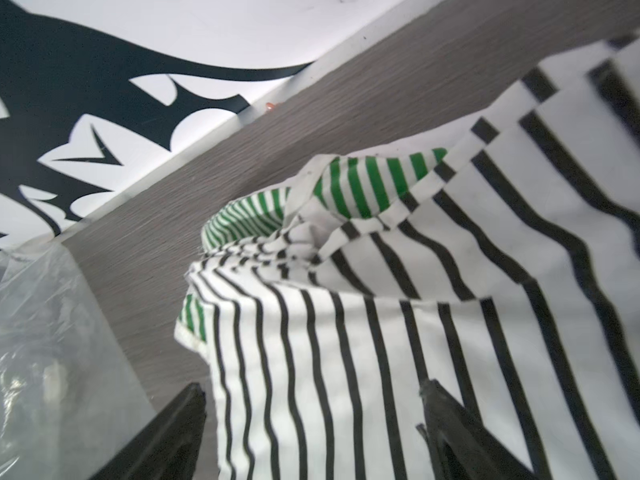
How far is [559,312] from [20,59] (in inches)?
15.73

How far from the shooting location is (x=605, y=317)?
0.101m

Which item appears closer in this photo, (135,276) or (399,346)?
(399,346)

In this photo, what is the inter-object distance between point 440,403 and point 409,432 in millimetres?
50

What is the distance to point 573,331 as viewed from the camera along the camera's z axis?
10.5cm

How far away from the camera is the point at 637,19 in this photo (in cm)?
13.6

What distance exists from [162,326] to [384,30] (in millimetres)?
330

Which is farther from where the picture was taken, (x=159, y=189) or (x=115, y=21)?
(x=159, y=189)

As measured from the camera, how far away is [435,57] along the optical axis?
0.607ft

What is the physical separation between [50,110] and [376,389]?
14.79 inches

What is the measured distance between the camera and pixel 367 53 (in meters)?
0.212

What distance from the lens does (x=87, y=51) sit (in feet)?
0.747

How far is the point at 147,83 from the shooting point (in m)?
0.260

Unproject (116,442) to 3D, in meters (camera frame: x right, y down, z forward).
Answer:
(-0.220, 0.204, 0.294)

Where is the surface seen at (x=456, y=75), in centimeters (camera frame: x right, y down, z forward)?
(9.1, -10.2, 17.6)

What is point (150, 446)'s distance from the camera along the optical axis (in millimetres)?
70

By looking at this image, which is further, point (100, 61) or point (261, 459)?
point (100, 61)
